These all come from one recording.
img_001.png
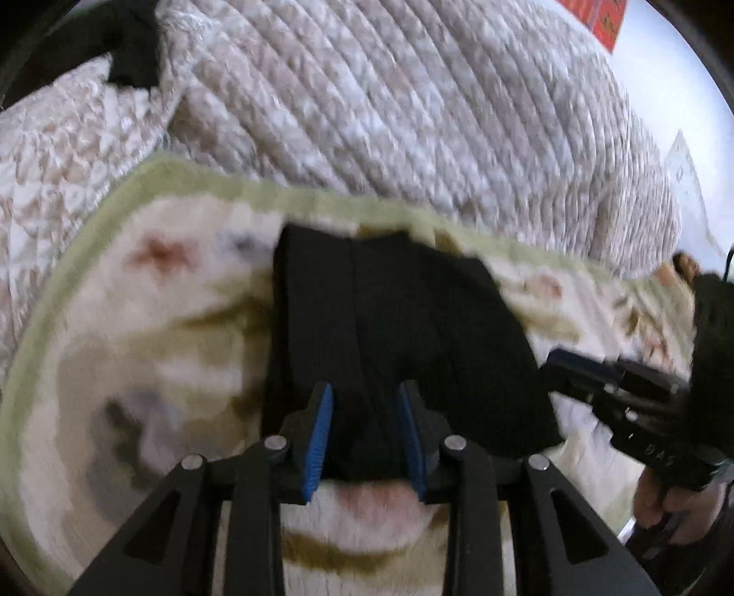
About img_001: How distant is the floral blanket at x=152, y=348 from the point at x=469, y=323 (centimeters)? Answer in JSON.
{"result_cm": 22.1}
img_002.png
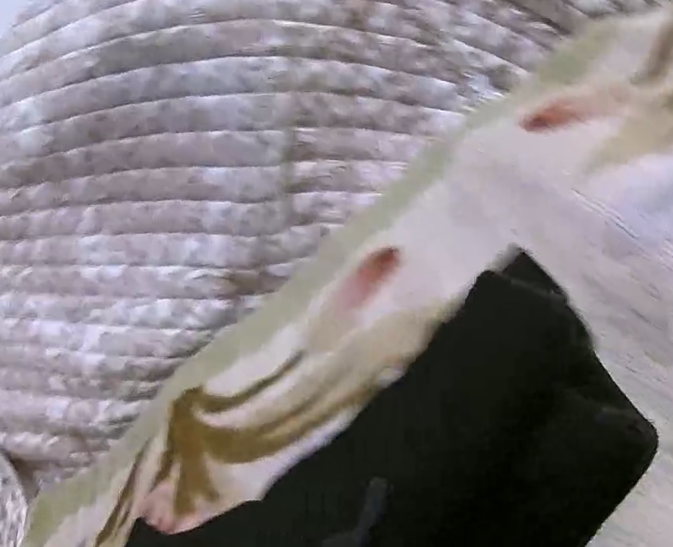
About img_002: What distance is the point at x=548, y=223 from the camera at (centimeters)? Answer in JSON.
{"result_cm": 24.0}
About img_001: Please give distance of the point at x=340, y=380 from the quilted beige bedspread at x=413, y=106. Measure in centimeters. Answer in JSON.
{"result_cm": 37.4}
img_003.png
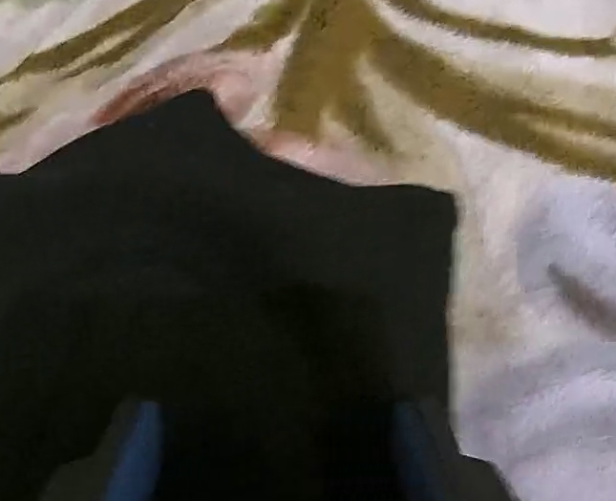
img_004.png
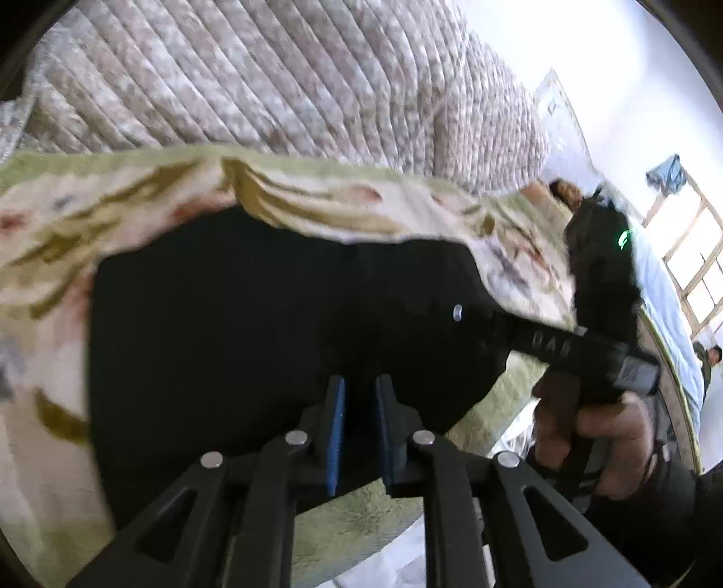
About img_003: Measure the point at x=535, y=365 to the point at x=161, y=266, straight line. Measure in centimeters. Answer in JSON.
{"result_cm": 10.3}
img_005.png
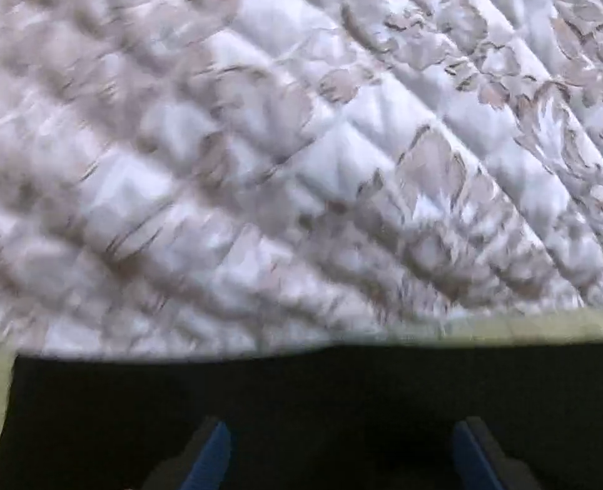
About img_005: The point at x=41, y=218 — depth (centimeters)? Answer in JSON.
{"result_cm": 16.1}
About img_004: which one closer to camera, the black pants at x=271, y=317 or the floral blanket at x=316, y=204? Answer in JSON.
{"result": "black pants"}
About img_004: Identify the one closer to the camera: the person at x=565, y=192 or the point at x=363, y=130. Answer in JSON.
{"result": "point at x=363, y=130"}
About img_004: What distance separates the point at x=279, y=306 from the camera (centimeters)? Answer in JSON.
{"result_cm": 19.3}
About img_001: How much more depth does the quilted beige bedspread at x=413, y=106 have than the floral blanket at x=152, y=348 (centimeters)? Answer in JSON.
{"result_cm": 16.8}
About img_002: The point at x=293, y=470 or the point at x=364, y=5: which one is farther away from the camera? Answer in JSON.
{"result": "point at x=364, y=5"}
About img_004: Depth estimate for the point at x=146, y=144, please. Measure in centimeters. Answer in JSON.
{"result_cm": 27.0}
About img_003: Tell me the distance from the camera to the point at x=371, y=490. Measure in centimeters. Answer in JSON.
{"result_cm": 12.2}
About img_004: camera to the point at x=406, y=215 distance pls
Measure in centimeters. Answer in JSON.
{"result_cm": 42.6}
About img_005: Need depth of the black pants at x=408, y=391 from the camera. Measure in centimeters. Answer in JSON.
{"result_cm": 14.9}
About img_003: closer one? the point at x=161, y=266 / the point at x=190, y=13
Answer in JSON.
{"result": "point at x=161, y=266"}
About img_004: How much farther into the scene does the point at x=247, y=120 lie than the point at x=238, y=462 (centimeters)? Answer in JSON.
{"result_cm": 27.4}
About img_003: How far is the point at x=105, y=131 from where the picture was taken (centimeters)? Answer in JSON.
{"result_cm": 19.8}
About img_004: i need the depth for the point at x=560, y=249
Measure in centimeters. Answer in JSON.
{"result_cm": 77.9}
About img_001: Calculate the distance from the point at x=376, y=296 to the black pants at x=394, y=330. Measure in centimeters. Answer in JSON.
{"result_cm": 2.8}
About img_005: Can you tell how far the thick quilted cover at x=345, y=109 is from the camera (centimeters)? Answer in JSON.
{"result_cm": 15.7}
